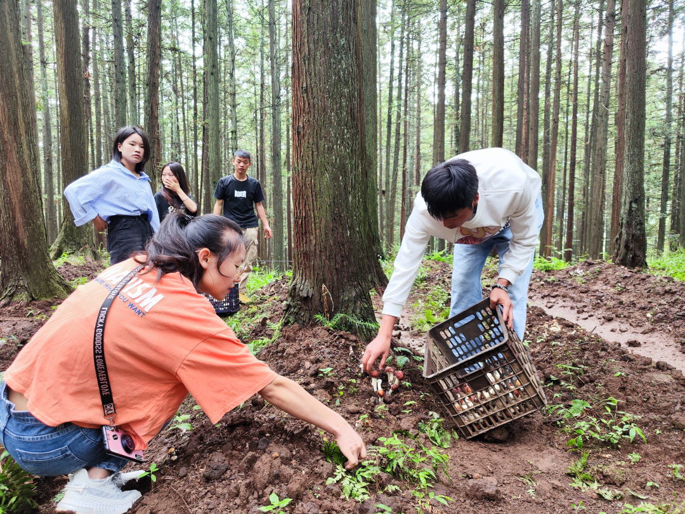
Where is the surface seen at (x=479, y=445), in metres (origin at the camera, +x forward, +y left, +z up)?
(2.51, -0.89, -1.22)

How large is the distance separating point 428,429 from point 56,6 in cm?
1063

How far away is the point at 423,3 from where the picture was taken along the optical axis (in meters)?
14.7

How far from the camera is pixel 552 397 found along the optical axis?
3.14 metres

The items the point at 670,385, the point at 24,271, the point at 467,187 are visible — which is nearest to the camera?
the point at 467,187

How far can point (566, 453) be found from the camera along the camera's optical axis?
246 centimetres

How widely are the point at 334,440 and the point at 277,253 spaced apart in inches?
893

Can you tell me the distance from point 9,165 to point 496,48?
401 inches

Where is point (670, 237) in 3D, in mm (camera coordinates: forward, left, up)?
(19891, -16890, 995)

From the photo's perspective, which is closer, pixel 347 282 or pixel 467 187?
pixel 467 187

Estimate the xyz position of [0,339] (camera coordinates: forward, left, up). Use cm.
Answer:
(419, 371, -90)

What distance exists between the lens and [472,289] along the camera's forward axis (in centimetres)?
343

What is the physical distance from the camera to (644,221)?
782 cm

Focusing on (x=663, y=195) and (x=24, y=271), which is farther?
(x=663, y=195)

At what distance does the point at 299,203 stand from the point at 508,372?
2.09m

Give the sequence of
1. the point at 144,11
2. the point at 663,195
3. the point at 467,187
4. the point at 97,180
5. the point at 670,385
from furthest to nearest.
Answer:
the point at 663,195, the point at 144,11, the point at 97,180, the point at 670,385, the point at 467,187

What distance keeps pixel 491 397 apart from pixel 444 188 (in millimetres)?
1343

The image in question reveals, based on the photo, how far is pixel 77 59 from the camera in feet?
27.7

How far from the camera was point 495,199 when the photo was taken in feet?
8.16

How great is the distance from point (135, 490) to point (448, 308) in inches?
177

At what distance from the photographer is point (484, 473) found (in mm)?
2184

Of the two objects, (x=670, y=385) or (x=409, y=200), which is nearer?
(x=670, y=385)

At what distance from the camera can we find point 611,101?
18719 mm
